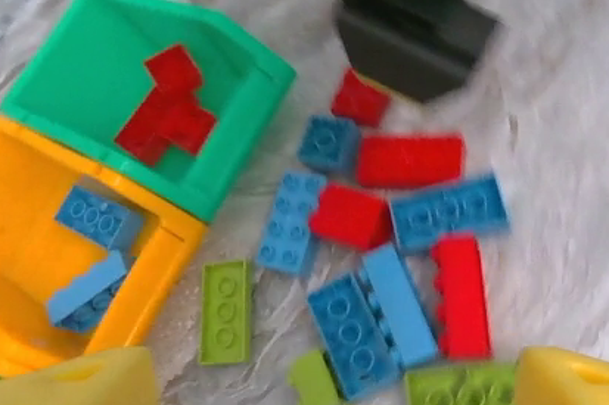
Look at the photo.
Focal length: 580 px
Prompt: What's the left-right and up-down distance between where the gripper is pointing and the small lime green lego seen at (x=456, y=398)?
Response: 62 mm right and 161 mm down

Prompt: my fingertips and the blue lego seen at (x=364, y=361), less than 600 mm apart?
Response: Yes

Prompt: what's the forward distance to the small lime green lego seen at (x=456, y=398) from the fingertips along the approach axis
Response: 144 mm

